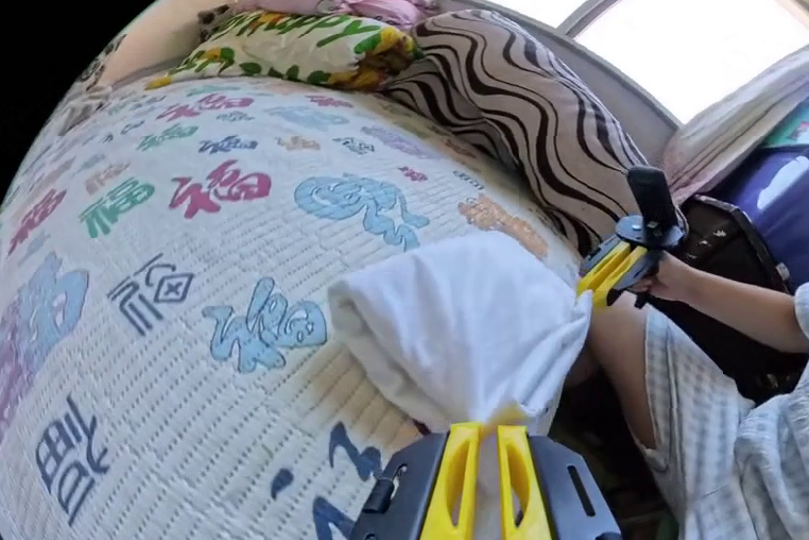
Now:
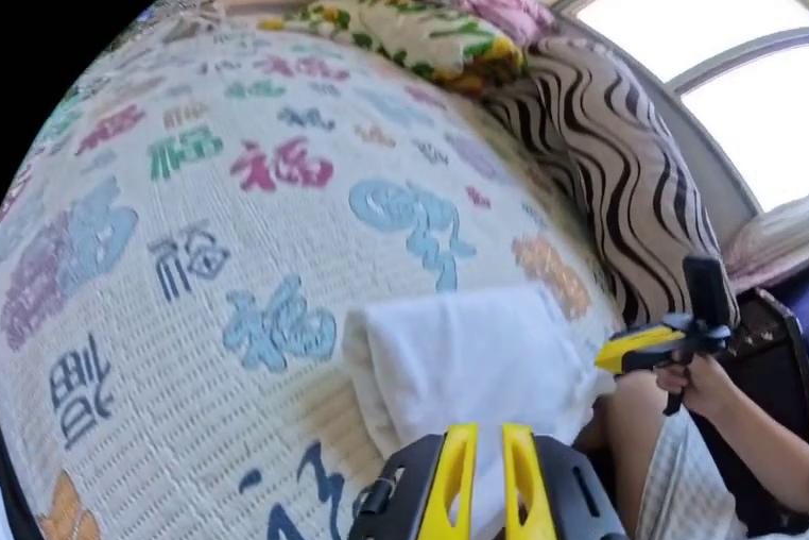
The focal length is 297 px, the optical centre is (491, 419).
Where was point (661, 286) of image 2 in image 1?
[607, 213]
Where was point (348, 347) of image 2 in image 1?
[340, 321]
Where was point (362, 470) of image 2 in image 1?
[394, 437]
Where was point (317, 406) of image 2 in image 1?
[328, 389]
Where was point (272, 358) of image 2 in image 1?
[267, 357]
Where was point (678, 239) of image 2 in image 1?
[611, 166]
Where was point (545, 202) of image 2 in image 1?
[473, 166]
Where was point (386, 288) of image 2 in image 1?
[359, 268]
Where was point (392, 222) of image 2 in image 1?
[343, 211]
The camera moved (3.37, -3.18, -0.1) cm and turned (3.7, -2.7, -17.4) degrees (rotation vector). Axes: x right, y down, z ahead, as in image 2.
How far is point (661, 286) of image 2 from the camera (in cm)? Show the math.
Same point in image 1: (607, 213)
Lens distortion: too large to triangulate
Depth ≈ 60.9 cm
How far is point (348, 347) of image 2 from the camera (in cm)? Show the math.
Same point in image 1: (340, 321)
Lens distortion: too large to triangulate
Depth ≈ 21.5 cm
